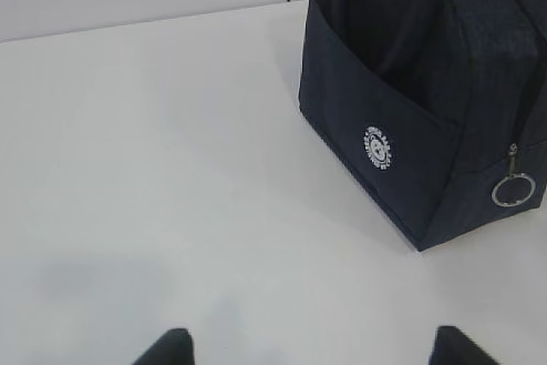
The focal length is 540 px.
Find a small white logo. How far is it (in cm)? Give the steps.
Pixel: (378, 146)
Edge pixels: (367, 127), (387, 167)
Span in the image = √((387 - 367)² + (167 - 127)²) = 45 px
Real span ≈ 3.5 cm
Depth = focal length × real span / span in the image = 540 × 3.5 / 45 = 42.0 cm
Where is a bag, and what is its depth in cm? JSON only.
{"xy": [441, 79], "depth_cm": 35.5}
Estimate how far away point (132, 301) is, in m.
0.425
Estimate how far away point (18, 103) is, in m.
0.585
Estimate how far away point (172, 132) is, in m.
0.549
